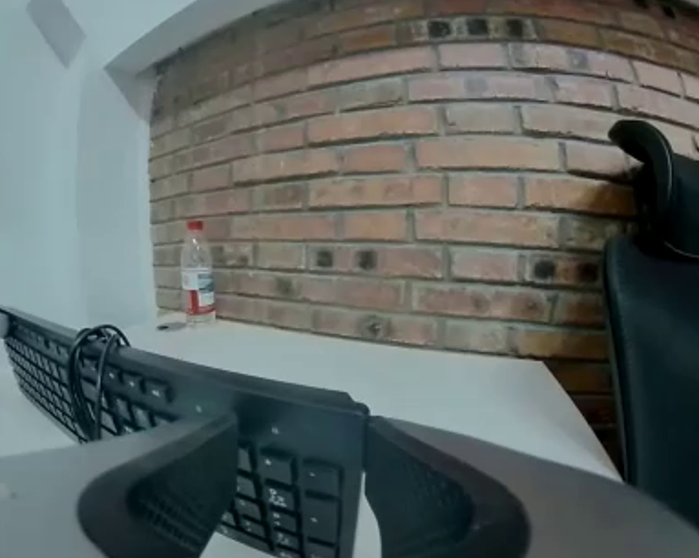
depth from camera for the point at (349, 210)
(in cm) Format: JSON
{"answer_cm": 47.4}
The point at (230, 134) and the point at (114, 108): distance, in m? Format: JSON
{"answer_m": 0.357}
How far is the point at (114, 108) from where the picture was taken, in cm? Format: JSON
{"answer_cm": 48.4}
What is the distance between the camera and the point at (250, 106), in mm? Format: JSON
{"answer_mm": 499}
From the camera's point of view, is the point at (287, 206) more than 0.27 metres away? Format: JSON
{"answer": true}
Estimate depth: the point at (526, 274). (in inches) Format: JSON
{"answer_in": 16.1}
